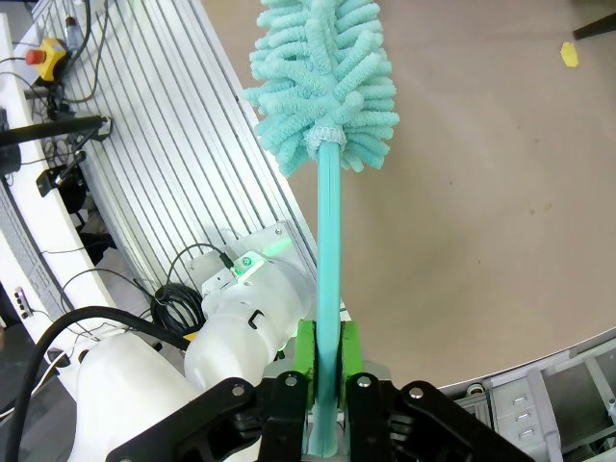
- Relative to the camera, is the duster at [326, 67] farther off than the point at [426, 255]?
- nope
- What's nearer the camera in this picture, the point at [200, 177] or the point at [420, 160]?
- the point at [420, 160]
- distance from camera to the point at [368, 89]?
- approximately 14.8 cm
